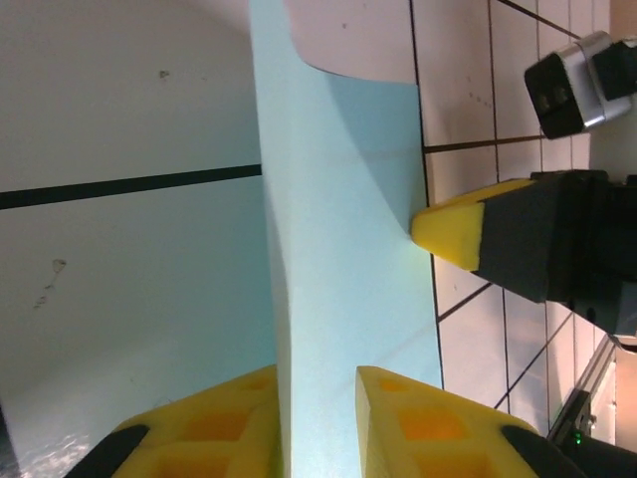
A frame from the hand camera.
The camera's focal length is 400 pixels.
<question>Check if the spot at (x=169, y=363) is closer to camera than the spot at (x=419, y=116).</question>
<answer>yes</answer>
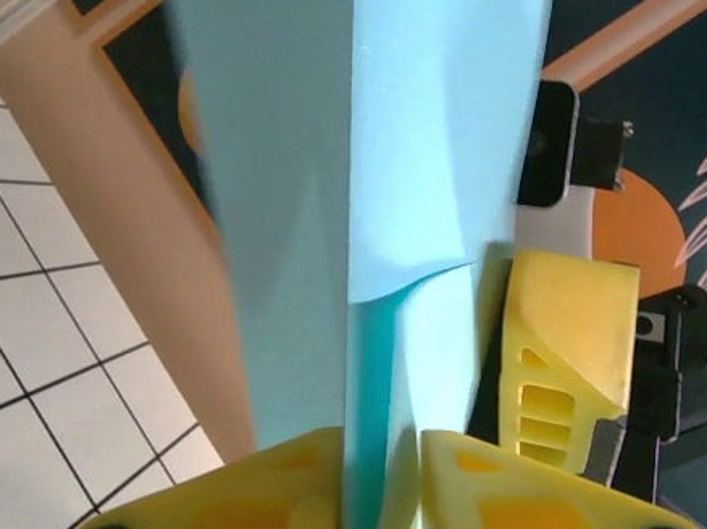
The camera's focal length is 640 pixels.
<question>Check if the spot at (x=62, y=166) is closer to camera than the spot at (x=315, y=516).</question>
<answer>no</answer>
